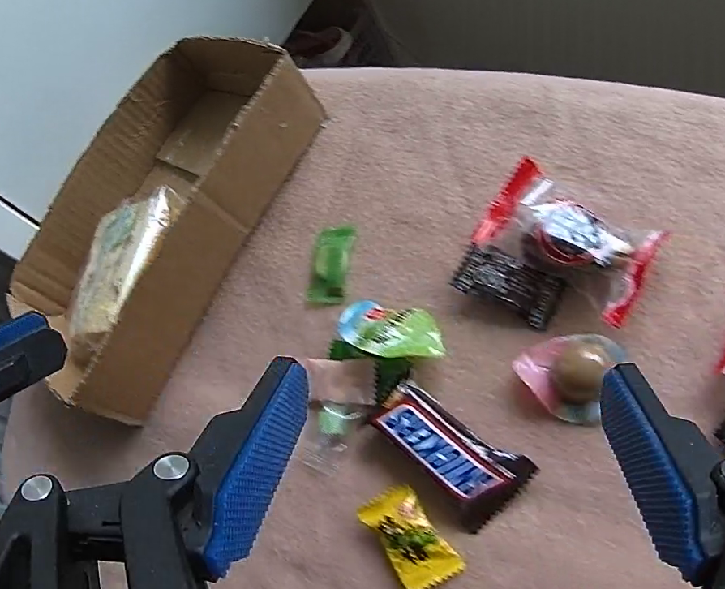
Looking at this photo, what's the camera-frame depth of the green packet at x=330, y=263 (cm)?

It's about 28.0 cm away.

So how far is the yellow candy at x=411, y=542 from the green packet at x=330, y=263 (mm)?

Straight line: 154 mm.

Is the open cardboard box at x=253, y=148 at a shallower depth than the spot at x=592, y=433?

Nope.

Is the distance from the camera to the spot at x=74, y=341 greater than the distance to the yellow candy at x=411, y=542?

Yep.

